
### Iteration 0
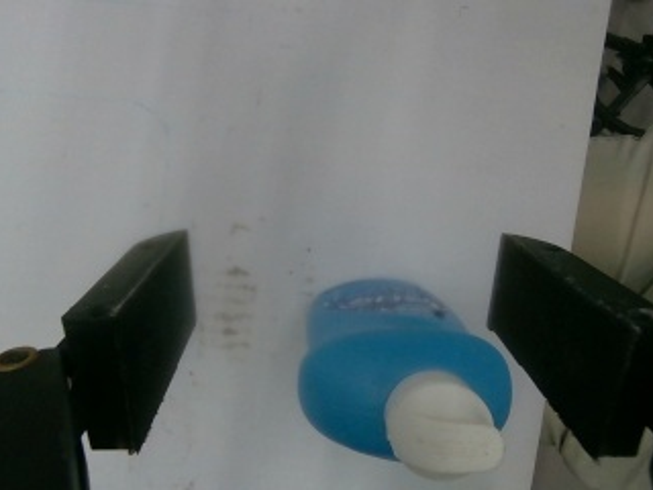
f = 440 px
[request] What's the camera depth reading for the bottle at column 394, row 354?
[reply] approximately 16.4 cm
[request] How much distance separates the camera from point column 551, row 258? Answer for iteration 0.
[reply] approximately 9.2 cm
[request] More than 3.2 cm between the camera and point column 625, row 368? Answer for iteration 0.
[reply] yes

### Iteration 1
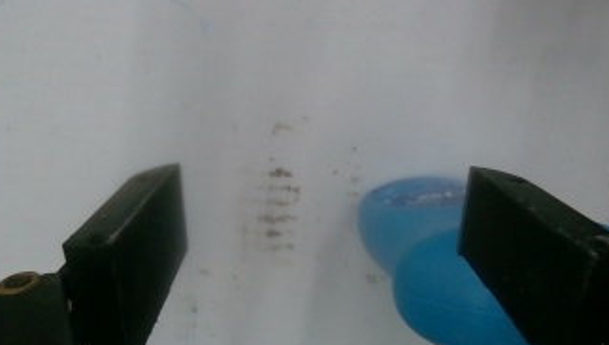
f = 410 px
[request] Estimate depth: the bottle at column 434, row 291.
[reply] approximately 14.5 cm
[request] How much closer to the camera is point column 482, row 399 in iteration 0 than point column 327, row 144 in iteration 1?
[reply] 13.9 cm
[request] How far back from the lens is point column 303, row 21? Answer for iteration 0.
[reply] approximately 32.1 cm

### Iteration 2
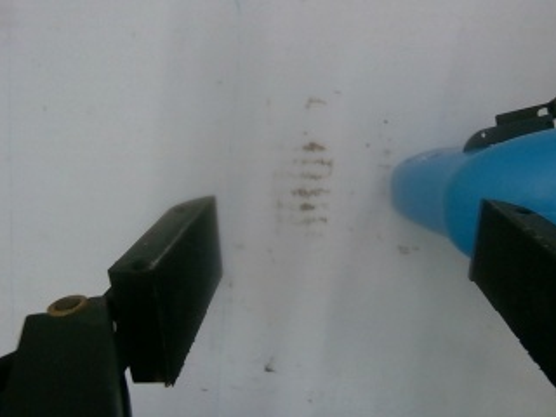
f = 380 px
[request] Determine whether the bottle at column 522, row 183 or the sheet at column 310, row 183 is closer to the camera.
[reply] the bottle
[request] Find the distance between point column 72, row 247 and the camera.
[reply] approximately 31.8 cm
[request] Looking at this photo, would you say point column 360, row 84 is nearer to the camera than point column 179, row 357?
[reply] no

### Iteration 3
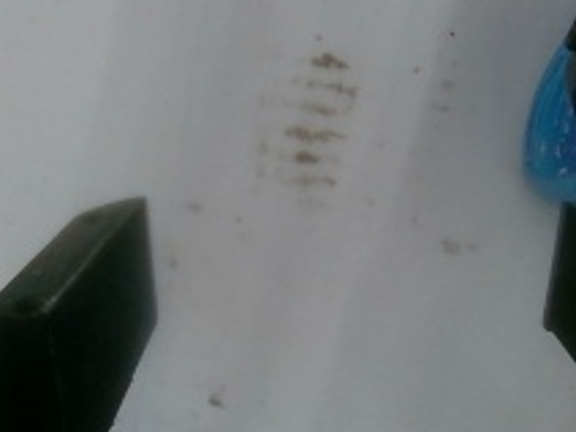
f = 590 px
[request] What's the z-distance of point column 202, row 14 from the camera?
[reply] approximately 27.6 cm
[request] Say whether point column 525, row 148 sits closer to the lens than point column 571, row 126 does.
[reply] no
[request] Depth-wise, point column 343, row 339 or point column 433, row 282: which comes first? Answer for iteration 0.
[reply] point column 343, row 339
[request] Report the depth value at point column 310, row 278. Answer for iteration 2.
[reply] approximately 29.3 cm
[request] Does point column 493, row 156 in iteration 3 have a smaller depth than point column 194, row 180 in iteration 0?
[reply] yes
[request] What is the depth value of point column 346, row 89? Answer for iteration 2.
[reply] approximately 27.4 cm
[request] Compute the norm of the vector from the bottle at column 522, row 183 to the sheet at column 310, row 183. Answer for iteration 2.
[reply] approximately 18.8 cm
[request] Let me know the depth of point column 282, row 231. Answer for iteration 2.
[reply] approximately 29.2 cm
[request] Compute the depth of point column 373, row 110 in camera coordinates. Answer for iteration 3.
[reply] approximately 27.3 cm
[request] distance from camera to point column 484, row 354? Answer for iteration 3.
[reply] approximately 28.4 cm
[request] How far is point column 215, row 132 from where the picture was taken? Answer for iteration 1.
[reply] approximately 29.8 cm
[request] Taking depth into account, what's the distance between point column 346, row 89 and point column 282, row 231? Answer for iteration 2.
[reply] approximately 11.7 cm
